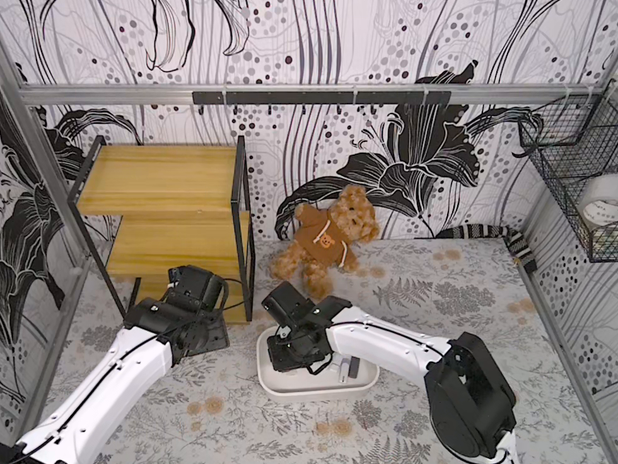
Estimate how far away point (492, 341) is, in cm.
104.2
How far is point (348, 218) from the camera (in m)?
1.100
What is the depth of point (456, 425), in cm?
53.9
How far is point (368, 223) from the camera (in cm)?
113.4
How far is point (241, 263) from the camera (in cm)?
91.0
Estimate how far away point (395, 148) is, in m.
1.076
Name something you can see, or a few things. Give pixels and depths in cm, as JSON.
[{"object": "white rectangular usb drive", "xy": [350, 447], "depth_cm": 88.5}, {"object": "black wire basket", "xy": [605, 157], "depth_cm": 91.7}, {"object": "striped black white cloth", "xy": [516, 242], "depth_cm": 123.1}, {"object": "white tape roll", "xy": [609, 196], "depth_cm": 72.9}]
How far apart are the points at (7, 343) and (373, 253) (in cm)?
87.2
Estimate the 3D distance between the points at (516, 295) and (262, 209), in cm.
66.5
